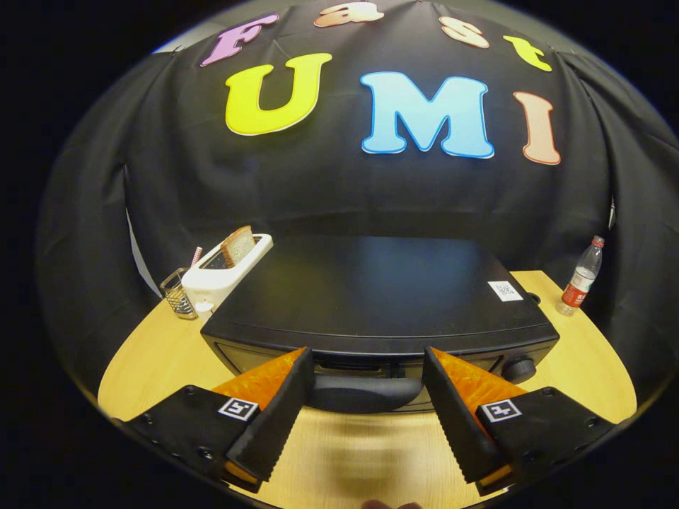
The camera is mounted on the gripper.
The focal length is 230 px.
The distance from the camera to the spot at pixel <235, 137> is 510 mm.
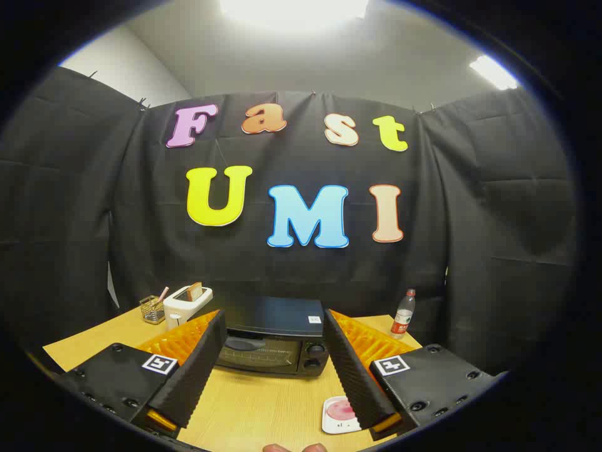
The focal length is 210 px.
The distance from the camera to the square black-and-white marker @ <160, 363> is 51 mm.
